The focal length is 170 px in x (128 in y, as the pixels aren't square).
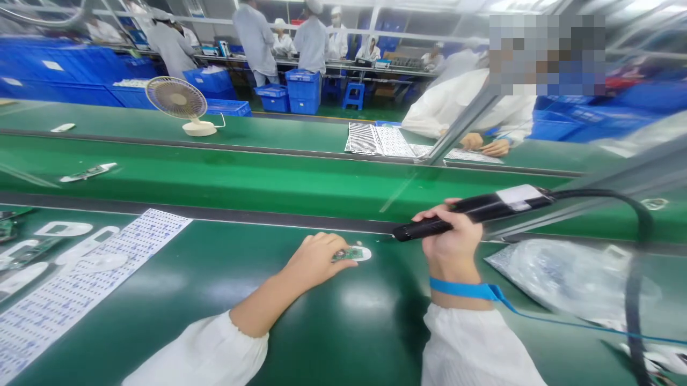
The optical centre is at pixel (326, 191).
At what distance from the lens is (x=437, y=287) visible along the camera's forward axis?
237 millimetres

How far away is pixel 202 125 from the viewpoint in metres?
0.678

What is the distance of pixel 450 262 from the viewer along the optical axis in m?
0.225

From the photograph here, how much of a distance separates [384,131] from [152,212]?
91.2 centimetres

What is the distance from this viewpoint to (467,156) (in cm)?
67.6

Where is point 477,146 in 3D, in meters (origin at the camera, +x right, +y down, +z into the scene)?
(0.603, -0.238, 0.661)

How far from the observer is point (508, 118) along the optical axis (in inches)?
30.50

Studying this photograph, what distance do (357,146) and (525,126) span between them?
2.572 feet

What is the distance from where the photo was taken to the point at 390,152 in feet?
2.115

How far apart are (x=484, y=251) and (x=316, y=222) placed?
1.245ft

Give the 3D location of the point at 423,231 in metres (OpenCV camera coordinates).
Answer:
(0.157, 0.086, 0.268)

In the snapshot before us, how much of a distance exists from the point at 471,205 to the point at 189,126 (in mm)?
947

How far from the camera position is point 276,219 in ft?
1.286

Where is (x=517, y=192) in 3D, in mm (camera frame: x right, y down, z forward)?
(229, 2, 198)

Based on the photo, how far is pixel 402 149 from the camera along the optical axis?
0.672 metres

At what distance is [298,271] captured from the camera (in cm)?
25.3

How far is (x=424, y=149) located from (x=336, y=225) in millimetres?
577

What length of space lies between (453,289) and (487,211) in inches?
5.79
